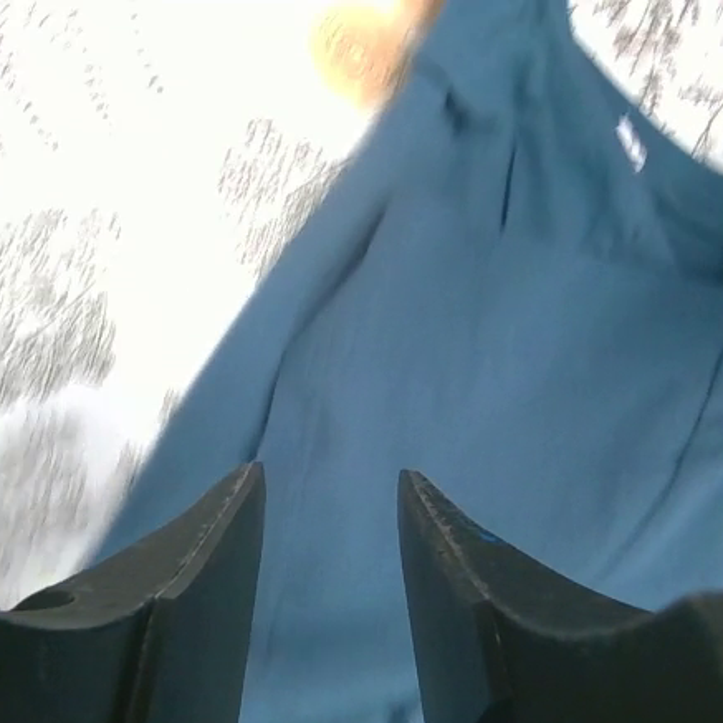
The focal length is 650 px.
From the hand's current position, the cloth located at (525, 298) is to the right.
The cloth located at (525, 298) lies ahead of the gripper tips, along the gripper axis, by 106 mm.
